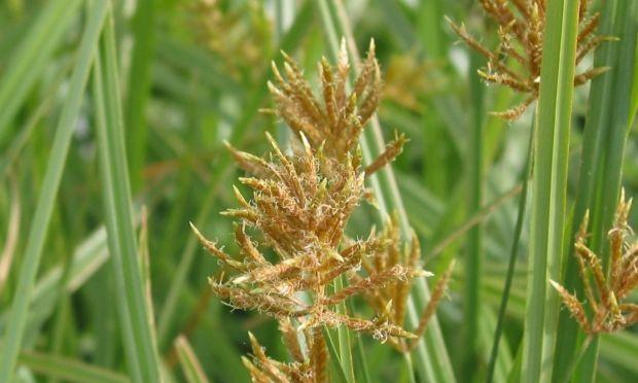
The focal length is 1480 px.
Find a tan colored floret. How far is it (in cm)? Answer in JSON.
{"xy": [605, 283], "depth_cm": 19.8}
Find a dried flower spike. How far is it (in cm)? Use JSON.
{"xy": [316, 230], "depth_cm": 17.9}
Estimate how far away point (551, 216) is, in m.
0.21
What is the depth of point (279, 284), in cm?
17.9
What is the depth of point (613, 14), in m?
0.22
